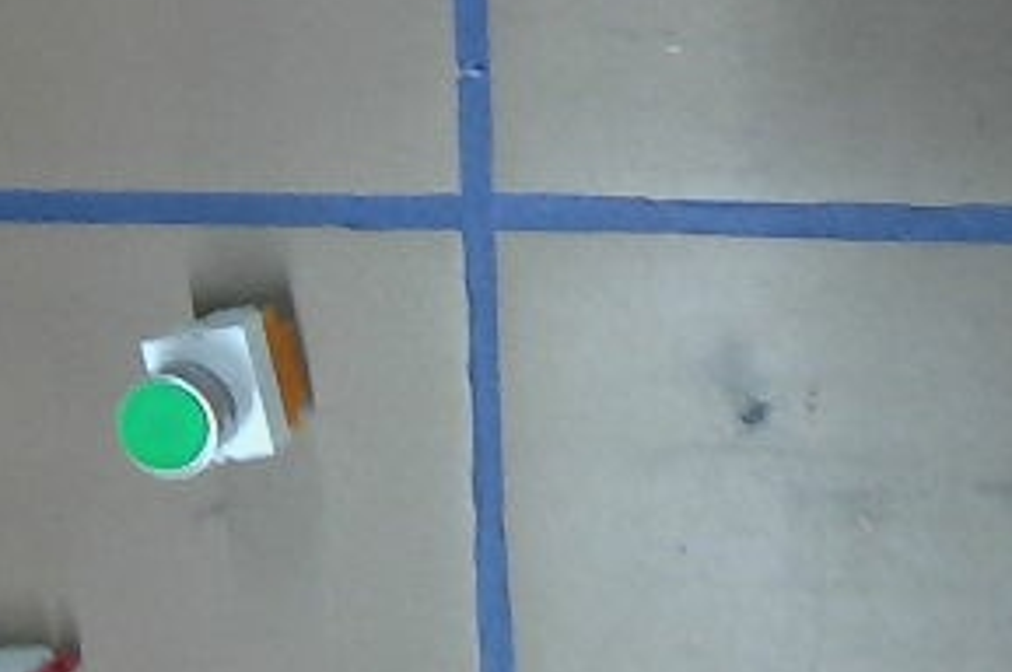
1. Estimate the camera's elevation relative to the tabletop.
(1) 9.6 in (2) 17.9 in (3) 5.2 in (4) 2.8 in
(2)
